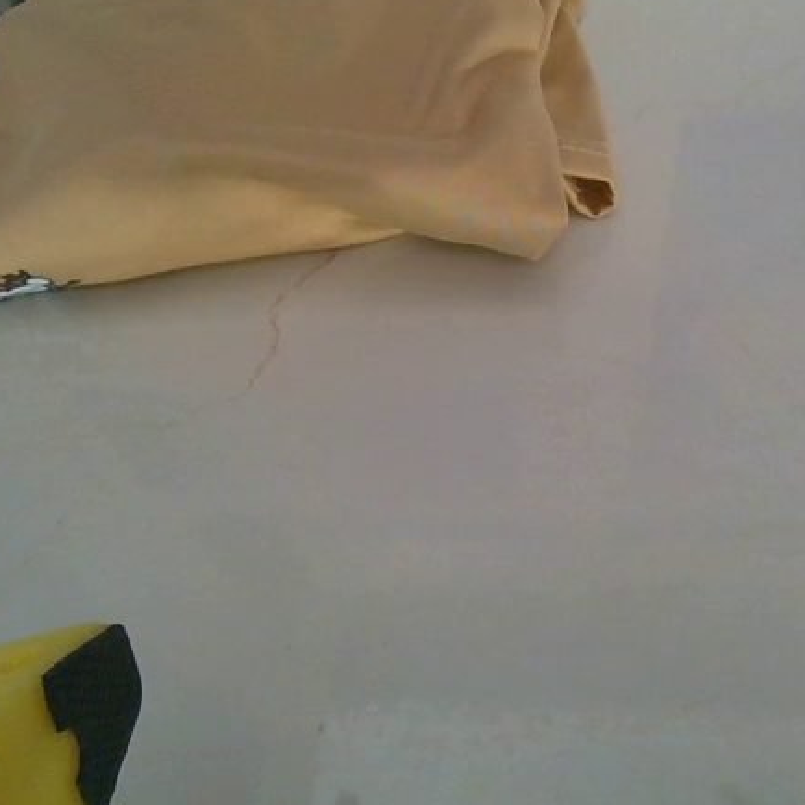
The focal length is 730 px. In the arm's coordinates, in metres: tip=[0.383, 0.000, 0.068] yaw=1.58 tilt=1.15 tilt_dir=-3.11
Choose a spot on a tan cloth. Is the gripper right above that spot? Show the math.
Tan cloth: at (200, 104)
Where the gripper would land: (514, 762)
Error right in the picture ≈ -0.086 m
Error up in the picture ≈ 0.170 m
Picture right, in the arm's axes = (cos(yaw), sin(yaw)) = (cos(1.58), sin(1.58)) = (-0.009, 1.000)
Picture up, in the arm's axes = (-sin(yaw), cos(yaw)) = (-1.000, -0.009)
Move = error right × picture right + error up × picture up = -0.086 × (-0.009, 1.000) + 0.170 × (-1.000, -0.009) = (-0.169, -0.088) m
Goal = tip + move = (0.383, 0.000) + (-0.169, -0.088) = (0.214, -0.088) m
Length of the move = √((-0.169)² + (-0.088)²) = 0.191 m
Lined up (within 0.02 m)? 0.191 ≥ 0.02, so no
